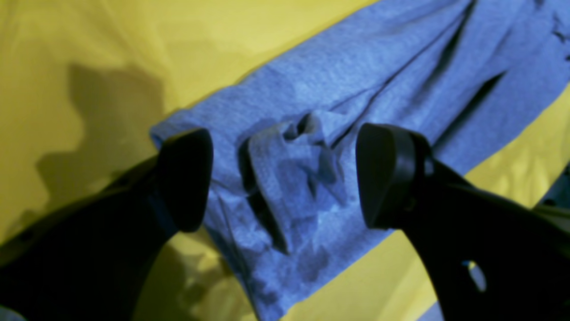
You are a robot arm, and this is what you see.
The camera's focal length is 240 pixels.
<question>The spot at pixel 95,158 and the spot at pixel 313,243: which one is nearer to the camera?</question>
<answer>The spot at pixel 95,158.</answer>
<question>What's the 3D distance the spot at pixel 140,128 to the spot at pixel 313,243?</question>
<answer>14.1 cm.</answer>
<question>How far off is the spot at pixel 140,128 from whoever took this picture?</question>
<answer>14.9 cm.</answer>
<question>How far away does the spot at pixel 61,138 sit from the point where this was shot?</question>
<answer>13.5 cm.</answer>
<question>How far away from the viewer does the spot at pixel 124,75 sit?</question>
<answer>14.5 cm.</answer>
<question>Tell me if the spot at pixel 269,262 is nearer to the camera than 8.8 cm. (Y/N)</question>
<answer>N.</answer>
